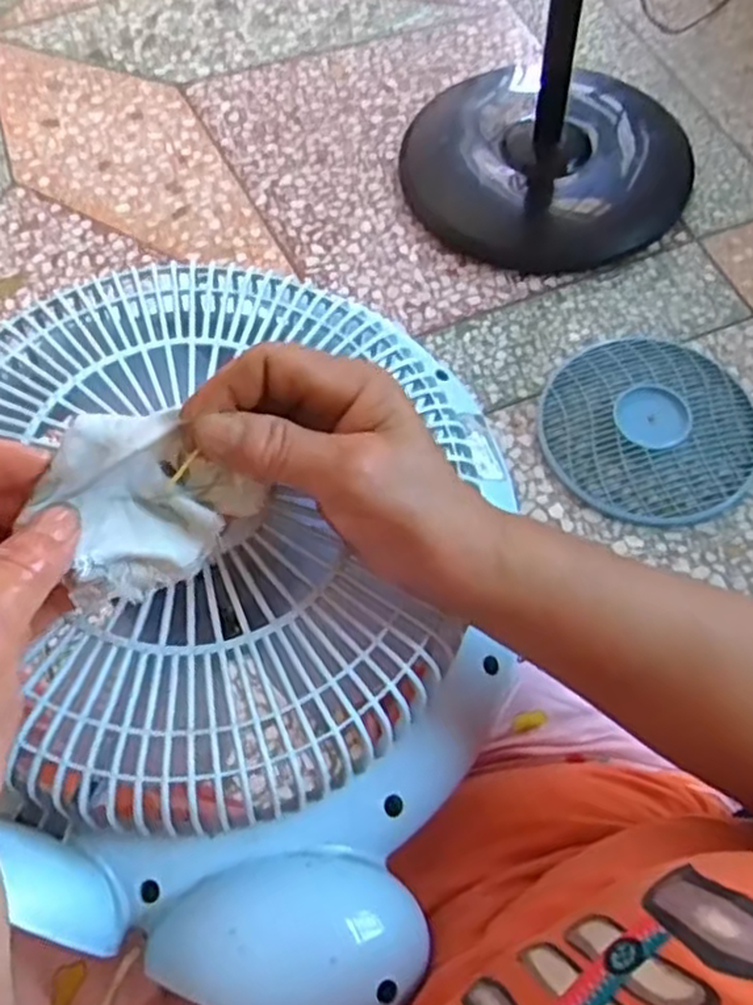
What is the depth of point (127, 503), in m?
0.280
